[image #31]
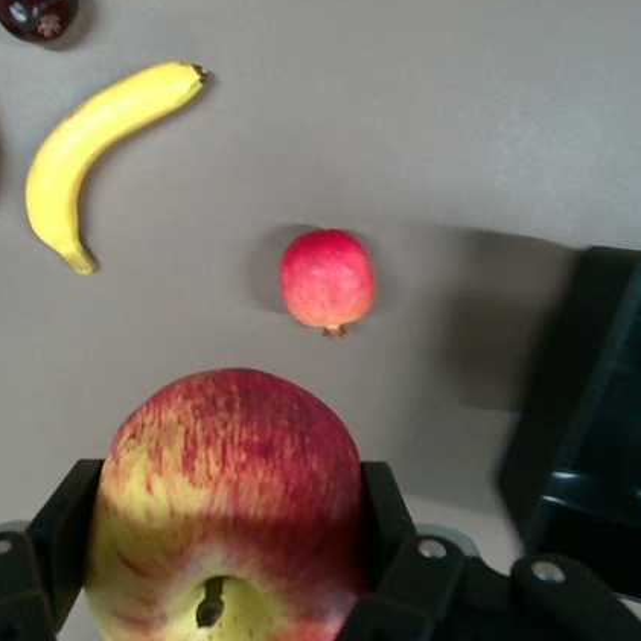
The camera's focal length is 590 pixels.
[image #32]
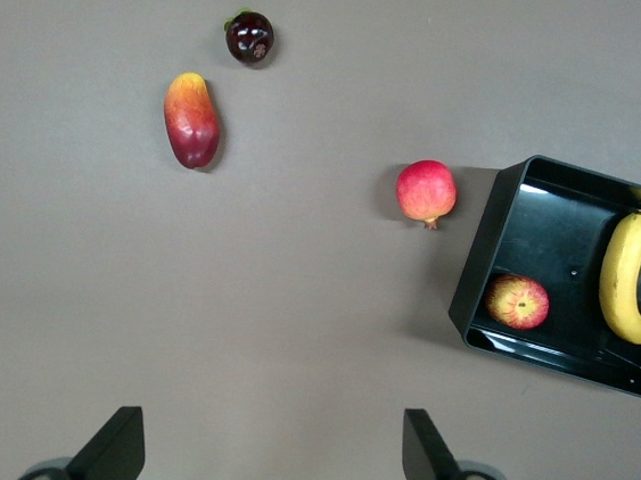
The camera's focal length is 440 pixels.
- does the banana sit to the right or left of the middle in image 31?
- Left
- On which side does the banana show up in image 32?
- Right
